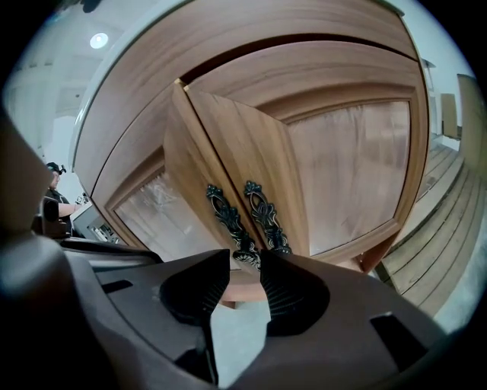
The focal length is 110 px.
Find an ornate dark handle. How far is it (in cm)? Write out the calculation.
Position in the image: (264, 212)
Endpoints: (257, 222), (275, 214)
Span in pixels = sqrt((275 - 257)^2 + (222 - 214)^2) = 20 px
True span ≈ 1.7 cm
Depth = focal length * true span / span in pixels = 110 * 1.7 / 20 = 9.3 cm
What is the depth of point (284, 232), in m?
0.11
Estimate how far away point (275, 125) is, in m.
0.06
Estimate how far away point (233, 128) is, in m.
0.07
